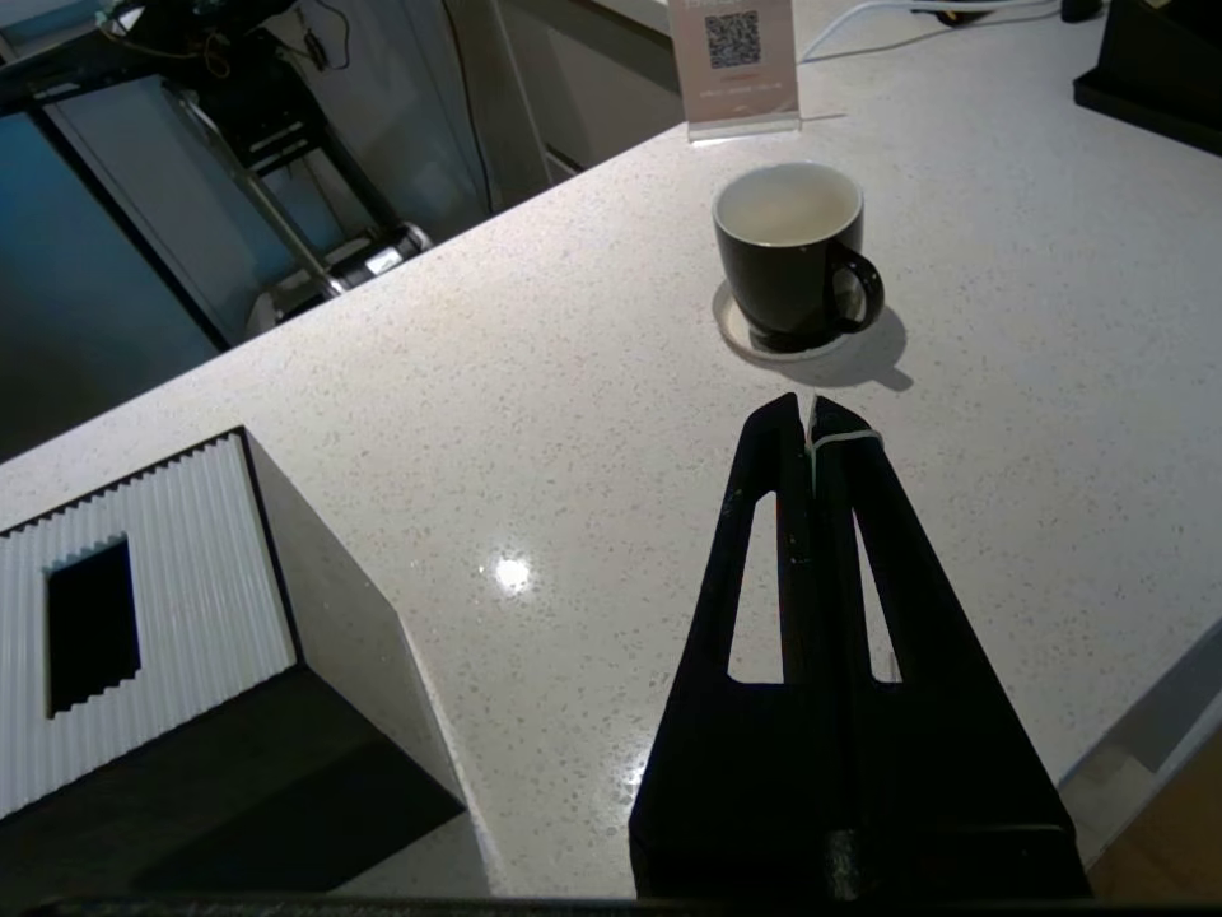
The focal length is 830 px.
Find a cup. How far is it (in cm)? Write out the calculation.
Pixel: (787, 208)
Opposite edges: (778, 165), (818, 345)
Apparent size = sqrt((818 - 778)^2 + (345 - 165)^2) = 184 px
Physical size ≈ 11.7 cm
Depth = focal length * physical size / apparent size = 830 * 11.7 / 184 = 52.8 cm
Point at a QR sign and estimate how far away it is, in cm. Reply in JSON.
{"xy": [736, 33], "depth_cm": 67.5}
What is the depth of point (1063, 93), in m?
0.709
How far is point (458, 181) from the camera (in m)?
1.834
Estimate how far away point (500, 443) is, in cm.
53.1
